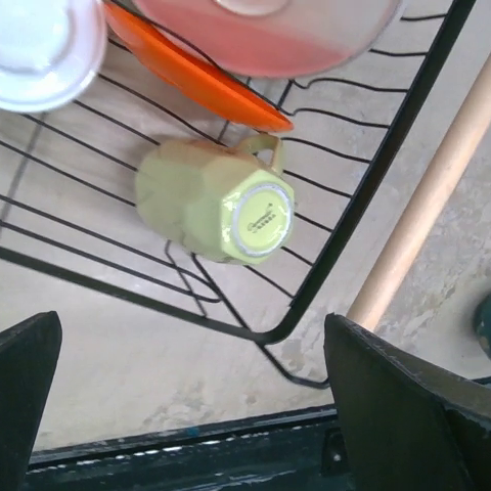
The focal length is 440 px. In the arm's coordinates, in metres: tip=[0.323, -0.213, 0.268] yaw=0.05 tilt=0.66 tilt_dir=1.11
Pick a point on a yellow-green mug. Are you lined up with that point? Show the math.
Yellow-green mug: pixel (214, 194)
Where the gripper would land if lowered straight down: (96, 199)
Error right in the picture: about 0.055 m
Error up in the picture: about 0.021 m
Picture right, in the arm's axes = (cos(yaw), sin(yaw)) = (cos(0.05), sin(0.05)) = (0.999, 0.050)
Picture up, in the arm's axes = (-sin(yaw), cos(yaw)) = (-0.050, 0.999)
Move = error right * picture right + error up * picture up = 0.055 * (0.999, 0.050) + 0.021 * (-0.050, 0.999) = (0.054, 0.024) m
New position = tip + move = (0.323, -0.213) + (0.054, 0.024) = (0.377, -0.189) m
Distance to move = sqrt(0.054^2 + 0.024^2) = 0.059 m
Lined up (within 0.02 m)? 0.059 >= 0.02, so no
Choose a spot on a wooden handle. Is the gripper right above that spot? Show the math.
Wooden handle: pixel (415, 222)
Where the gripper would land if lowered straight down: (96, 199)
Error right in the picture: about 0.156 m
Error up in the picture: about 0.010 m (measured in the arm's xy plane; from this camera angle, the point appears below the landing spot)
Picture right, in the arm's axes = (cos(yaw), sin(yaw)) = (cos(0.05), sin(0.05)) = (0.999, 0.050)
Picture up, in the arm's axes = (-sin(yaw), cos(yaw)) = (-0.050, 0.999)
Move = error right * picture right + error up * picture up = 0.156 * (0.999, 0.050) + 0.010 * (-0.050, 0.999) = (0.155, 0.018) m
New position = tip + move = (0.323, -0.213) + (0.155, 0.018) = (0.478, -0.195) m
Distance to move = sqrt(0.155^2 + 0.018^2) = 0.156 m
Lined up (within 0.02 m)? 0.156 >= 0.02, so no
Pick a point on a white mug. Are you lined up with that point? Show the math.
White mug: pixel (17, 50)
Where the gripper would land if lowered straight down: (96, 199)
Error right in the picture: about -0.050 m
Error up in the picture: about 0.106 m
Picture right, in the arm's axes = (cos(yaw), sin(yaw)) = (cos(0.05), sin(0.05)) = (0.999, 0.050)
Picture up, in the arm's axes = (-sin(yaw), cos(yaw)) = (-0.050, 0.999)
Move = error right * picture right + error up * picture up = -0.050 * (0.999, 0.050) + 0.106 * (-0.050, 0.999) = (-0.055, 0.103) m
New position = tip + move = (0.323, -0.213) + (-0.055, 0.103) = (0.268, -0.110) m
Distance to move = sqrt((-0.055)^2 + 0.103^2) = 0.117 m
Lined up (within 0.02 m)? 0.117 >= 0.02, so no
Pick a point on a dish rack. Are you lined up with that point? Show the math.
Dish rack: pixel (72, 148)
Where the gripper would land if lowered straight down: (96, 199)
Error right in the picture: about -0.017 m
Error up in the picture: about 0.043 m
Picture right, in the arm's axes = (cos(yaw), sin(yaw)) = (cos(0.05), sin(0.05)) = (0.999, 0.050)
Picture up, in the arm's axes = (-sin(yaw), cos(yaw)) = (-0.050, 0.999)
Move = error right * picture right + error up * picture up = -0.017 * (0.999, 0.050) + 0.043 * (-0.050, 0.999) = (-0.019, 0.042) m
New position = tip + move = (0.323, -0.213) + (-0.019, 0.042) = (0.304, -0.171) m
Distance to move = sqrt((-0.019)^2 + 0.042^2) = 0.046 m
Lined up (within 0.02 m)? 0.046 >= 0.02, so no
